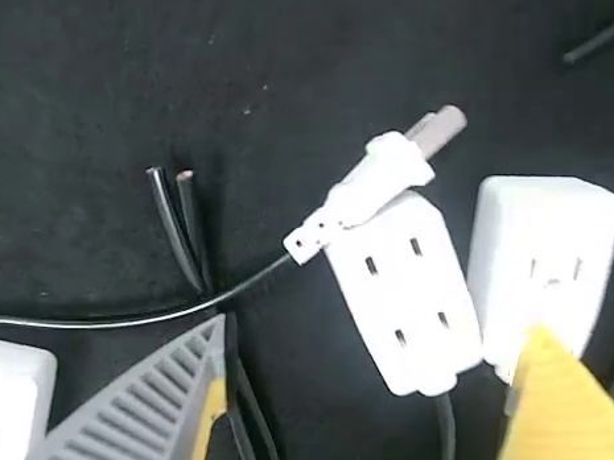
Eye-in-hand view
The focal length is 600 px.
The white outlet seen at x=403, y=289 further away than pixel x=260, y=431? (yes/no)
no
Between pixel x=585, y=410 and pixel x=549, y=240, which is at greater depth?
pixel x=549, y=240
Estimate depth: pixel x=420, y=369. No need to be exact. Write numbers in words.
one hundred sixty millimetres
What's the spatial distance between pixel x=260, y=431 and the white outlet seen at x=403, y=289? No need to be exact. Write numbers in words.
sixty-three millimetres
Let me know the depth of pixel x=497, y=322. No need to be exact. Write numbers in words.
one hundred sixty millimetres
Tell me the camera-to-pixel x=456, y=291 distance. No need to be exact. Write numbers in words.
one hundred fifty-four millimetres
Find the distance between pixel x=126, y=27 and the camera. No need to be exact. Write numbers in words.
one hundred forty-five millimetres
